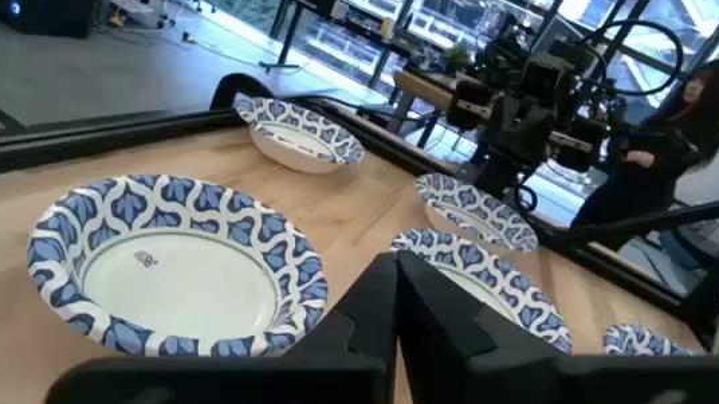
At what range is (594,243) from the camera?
74.7 cm

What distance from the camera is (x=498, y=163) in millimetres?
712

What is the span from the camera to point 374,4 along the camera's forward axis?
435.4 centimetres

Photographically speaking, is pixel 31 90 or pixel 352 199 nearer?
pixel 352 199

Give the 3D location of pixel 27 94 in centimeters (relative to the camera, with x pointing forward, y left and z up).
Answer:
(215.5, 169.0, 54.6)

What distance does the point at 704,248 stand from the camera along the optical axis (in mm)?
2624

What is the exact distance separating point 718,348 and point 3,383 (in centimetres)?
78.0

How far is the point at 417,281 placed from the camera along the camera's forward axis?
8.7 cm

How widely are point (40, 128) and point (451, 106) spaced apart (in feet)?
6.878

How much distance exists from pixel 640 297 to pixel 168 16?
5080 mm

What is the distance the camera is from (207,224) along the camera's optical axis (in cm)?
35.7

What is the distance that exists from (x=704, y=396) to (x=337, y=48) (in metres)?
5.057

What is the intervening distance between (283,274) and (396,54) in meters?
4.594

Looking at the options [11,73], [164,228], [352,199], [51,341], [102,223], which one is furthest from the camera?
[11,73]

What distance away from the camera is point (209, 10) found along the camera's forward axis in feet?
16.958

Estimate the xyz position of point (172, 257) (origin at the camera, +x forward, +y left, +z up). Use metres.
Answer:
(0.326, 0.142, -0.042)

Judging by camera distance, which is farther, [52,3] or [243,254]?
[52,3]

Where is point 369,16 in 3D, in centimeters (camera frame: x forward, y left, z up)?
(441.2, -10.1, 189.5)

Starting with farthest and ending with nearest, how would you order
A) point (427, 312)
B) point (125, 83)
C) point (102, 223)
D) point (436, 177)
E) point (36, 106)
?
point (125, 83) → point (36, 106) → point (436, 177) → point (102, 223) → point (427, 312)

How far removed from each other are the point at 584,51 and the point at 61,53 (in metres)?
3.260

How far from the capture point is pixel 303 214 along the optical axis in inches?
18.79

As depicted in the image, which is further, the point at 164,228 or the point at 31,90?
the point at 31,90

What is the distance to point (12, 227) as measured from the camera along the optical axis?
288mm
